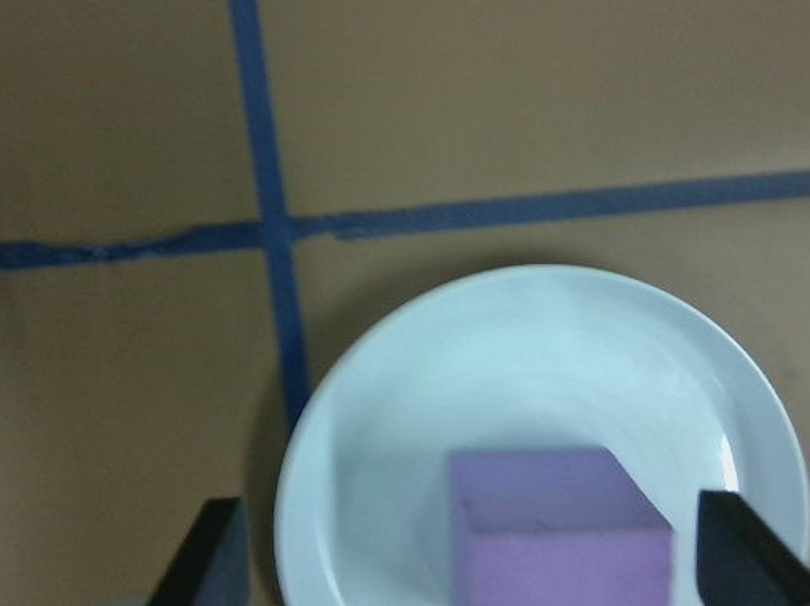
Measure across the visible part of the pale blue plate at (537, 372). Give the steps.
Physical span: about 18.7 cm
Edge pixels: (290, 446), (799, 446)
Span in the image = 799 - 290 = 509 px
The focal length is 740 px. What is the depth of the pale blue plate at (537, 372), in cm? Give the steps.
Distance from the camera = focal length * physical span / span in the image = 740 * 18.7 / 509 = 27.2 cm
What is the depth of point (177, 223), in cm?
27.0
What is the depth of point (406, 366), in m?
0.27
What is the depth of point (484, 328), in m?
0.27
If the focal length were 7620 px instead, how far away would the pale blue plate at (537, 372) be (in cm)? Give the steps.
Distance from the camera = focal length * physical span / span in the image = 7620 * 18.7 / 509 = 279.9 cm
